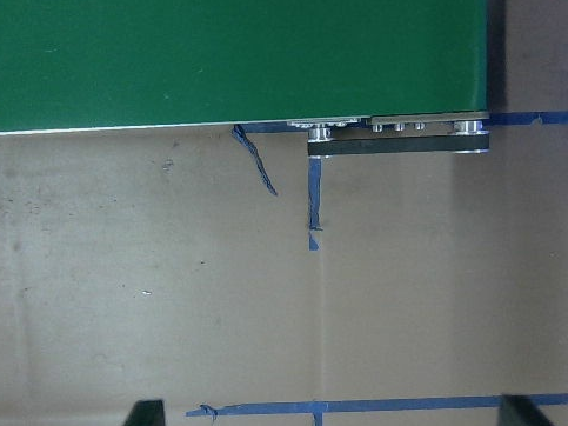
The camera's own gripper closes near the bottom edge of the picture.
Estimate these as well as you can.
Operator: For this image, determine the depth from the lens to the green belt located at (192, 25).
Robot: 352 mm
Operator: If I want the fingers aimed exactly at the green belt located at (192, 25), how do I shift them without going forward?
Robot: 75 mm to the left, 162 mm up
